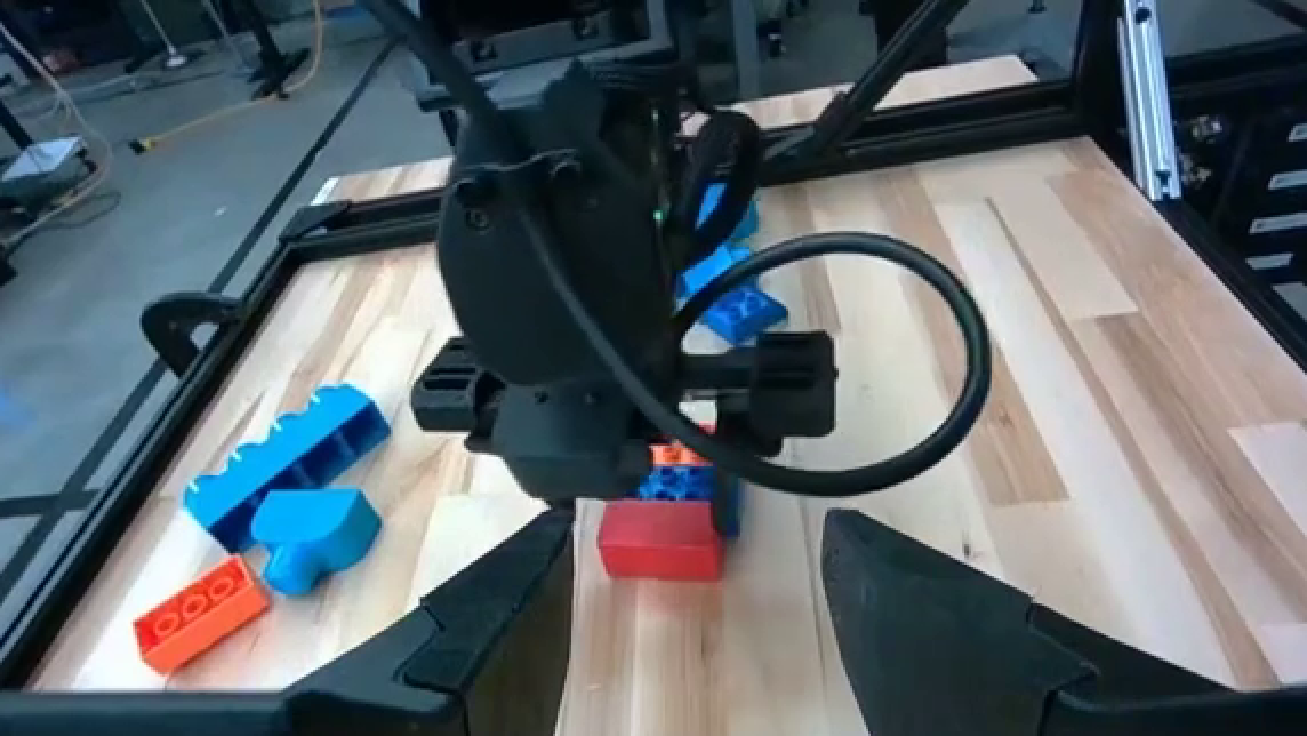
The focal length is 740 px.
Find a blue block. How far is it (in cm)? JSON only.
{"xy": [318, 437], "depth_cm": 47.9}
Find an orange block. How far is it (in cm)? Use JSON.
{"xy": [222, 602], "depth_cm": 41.1}
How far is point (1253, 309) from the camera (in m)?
0.44
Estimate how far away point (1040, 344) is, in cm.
44.9
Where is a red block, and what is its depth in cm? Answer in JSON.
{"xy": [659, 540], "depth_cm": 36.8}
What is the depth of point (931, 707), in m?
0.08
